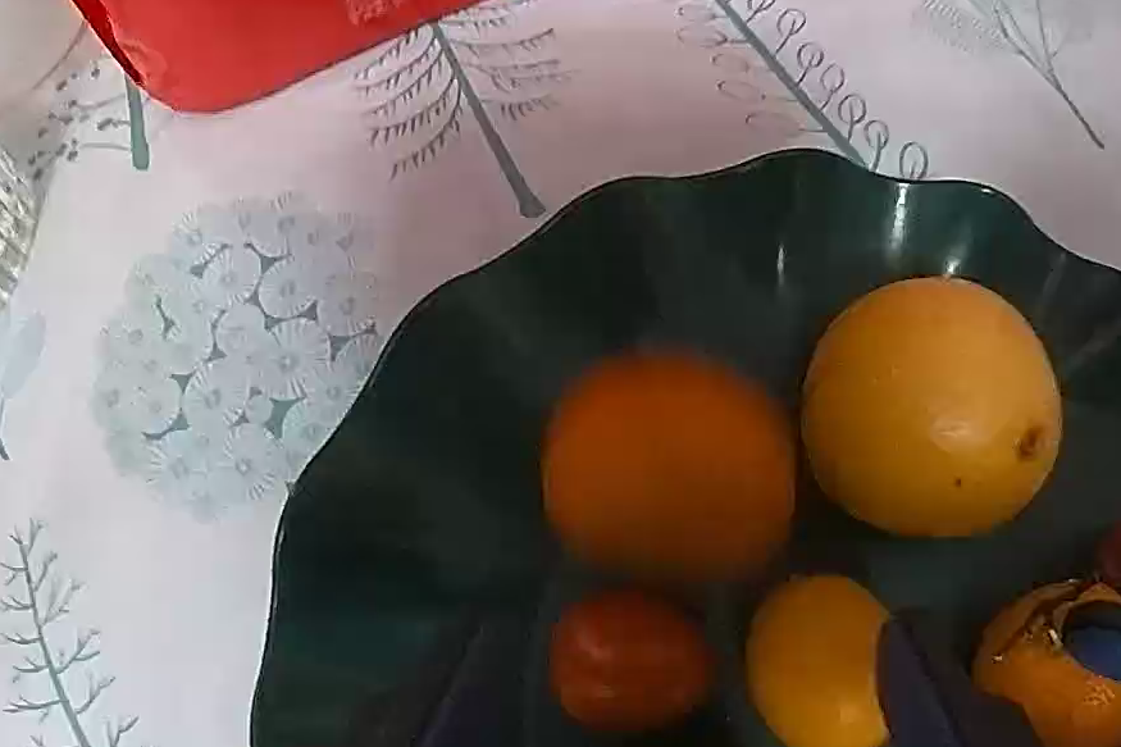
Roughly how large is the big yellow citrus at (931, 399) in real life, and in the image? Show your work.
Actual span ≈ 5.0 cm
Opposite edges: (931, 277), (931, 538)
Span in pixels = 538 - 277 = 261 px
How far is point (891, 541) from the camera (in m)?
0.170
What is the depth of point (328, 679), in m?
0.136
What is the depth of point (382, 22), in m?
0.196
